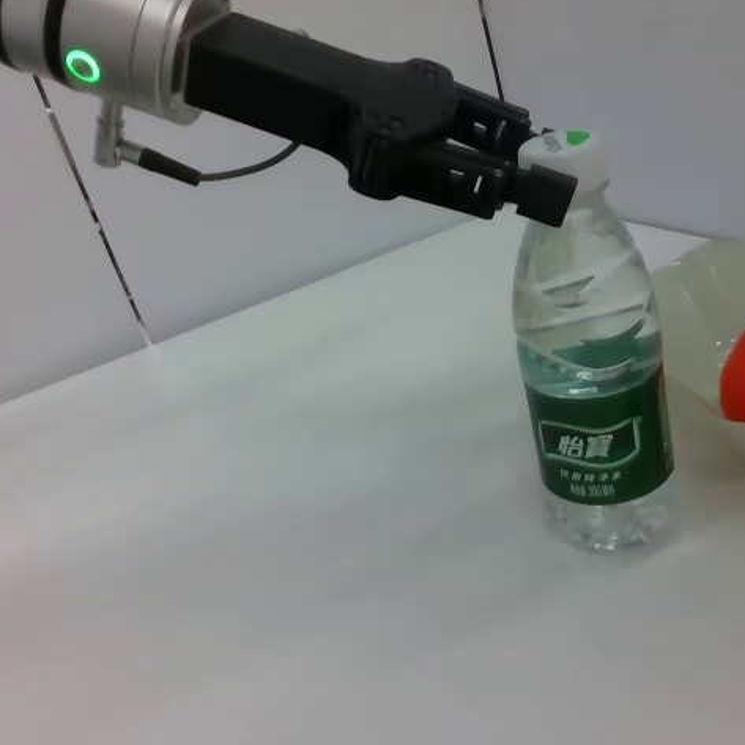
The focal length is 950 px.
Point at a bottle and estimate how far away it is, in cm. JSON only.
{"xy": [586, 312], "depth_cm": 38.2}
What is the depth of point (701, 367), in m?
0.55
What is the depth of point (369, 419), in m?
0.62
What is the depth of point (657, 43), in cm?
72.6
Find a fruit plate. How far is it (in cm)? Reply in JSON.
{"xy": [719, 287], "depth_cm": 57.4}
